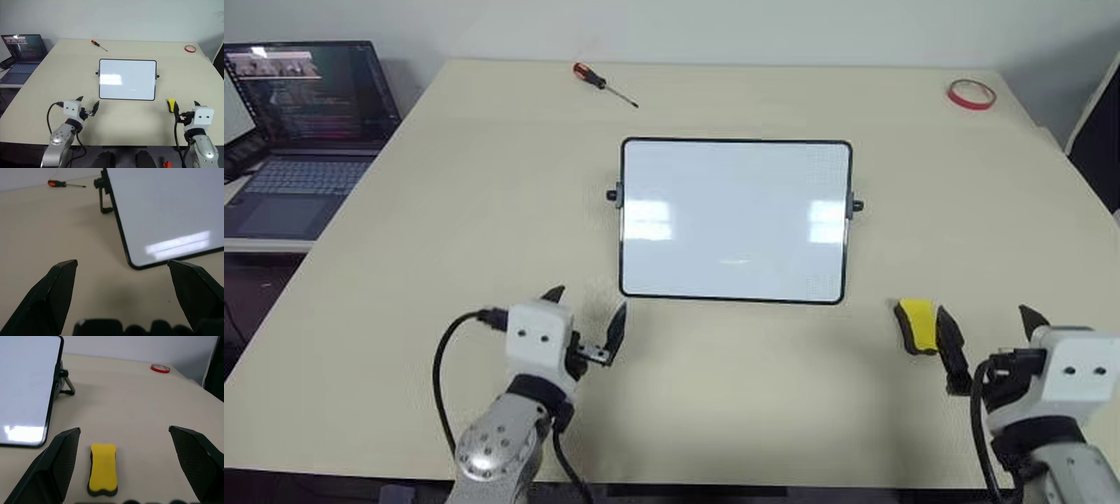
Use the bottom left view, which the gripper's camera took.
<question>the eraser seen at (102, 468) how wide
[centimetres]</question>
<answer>approx. 3.1 centimetres</answer>
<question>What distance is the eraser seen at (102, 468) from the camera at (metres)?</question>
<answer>approx. 0.170 metres</answer>
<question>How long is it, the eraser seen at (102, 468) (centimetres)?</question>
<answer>approx. 6.6 centimetres</answer>
